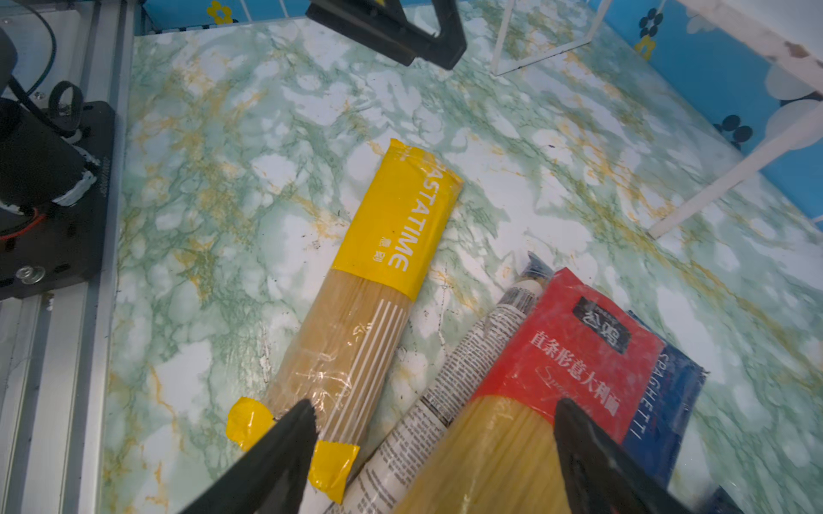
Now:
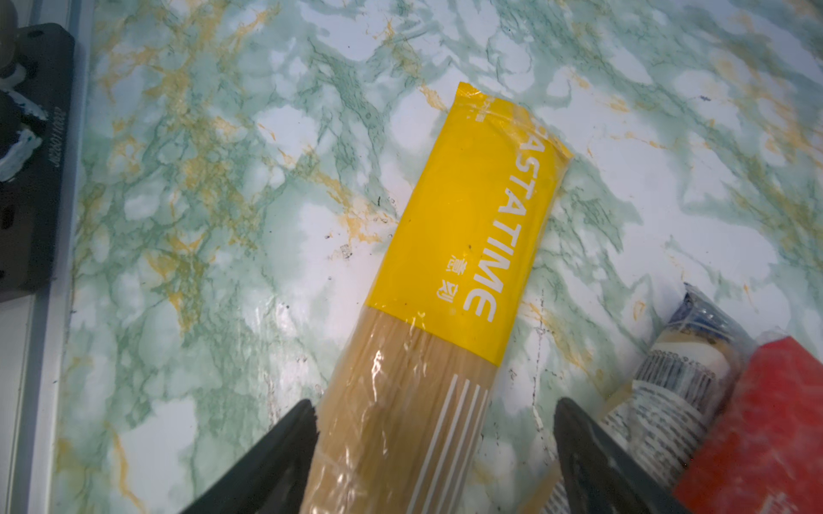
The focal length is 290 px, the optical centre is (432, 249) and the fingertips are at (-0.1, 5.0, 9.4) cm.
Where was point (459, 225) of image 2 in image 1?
[387, 220]
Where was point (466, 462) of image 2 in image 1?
[387, 350]
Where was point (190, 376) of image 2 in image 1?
[206, 327]
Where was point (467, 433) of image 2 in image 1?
[388, 332]
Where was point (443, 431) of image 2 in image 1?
[374, 330]
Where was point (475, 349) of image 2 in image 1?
[394, 286]
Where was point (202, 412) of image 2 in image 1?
[215, 349]
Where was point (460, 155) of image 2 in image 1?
[389, 180]
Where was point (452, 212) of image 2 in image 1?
[383, 213]
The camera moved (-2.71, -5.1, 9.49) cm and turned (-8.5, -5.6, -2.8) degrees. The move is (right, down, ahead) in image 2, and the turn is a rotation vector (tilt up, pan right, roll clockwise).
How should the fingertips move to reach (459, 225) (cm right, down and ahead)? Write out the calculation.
Same point in image 1: (387, 220)
Lens distortion: small
Without the rotation = (387, 220) rotated by (8.5, 5.6, 2.8) degrees = (417, 175)
Disparity in y = 175 − 225 = -50 px
Pixels from centre = 175 − 249 = -74 px
Depth = (focal length × move down − pixels from centre × move ahead) / disparity = (290 × (-5.1) − (-74) × 9.49) / (-50) = (-1479 − (-702.26)) / (-50) = -776.74 / (-50) = 15.5 cm
Right of the camera = (x − centre x) × depth / focal length = (459 − 432) × 15.5 / 290 = 1.4 cm
Down from the camera = (y − centre y) × depth / focal length = (225 − 249) × 15.5 / 290 = -1.3 cm
Offset = (right, down, depth) − fingertips = (1.4, -1.3, 15.5) − (-0.1, 5.0, 9.4) = (1.5, -6.3, 6.1) cm
Between the fingers? no
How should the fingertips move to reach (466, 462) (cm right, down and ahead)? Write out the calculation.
Same point in image 1: (387, 350)
Lens distortion: small
Without the rotation = (387, 350) rotated by (8.5, 5.6, 2.8) degrees = (413, 301)
Disparity in y = 301 − 462 = -161 px
Pixels from centre = 301 − 249 = 52 px
Depth = (focal length × move down − pixels from centre × move ahead) / disparity = (290 × (-5.1) − 52 × 9.49) / (-161) = (-1479 − 493.48) / (-161) = -1972.48 / (-161) = 12.3 cm
Right of the camera ≈ 1.4 cm
Down from the camera ≈ 8.6 cm
Offset = (right, down, depth) − fingertips = (1.4, 8.6, 12.3) − (-0.1, 5.0, 9.4) = (1.5, 3.6, 2.9) cm
Between the fingers? no
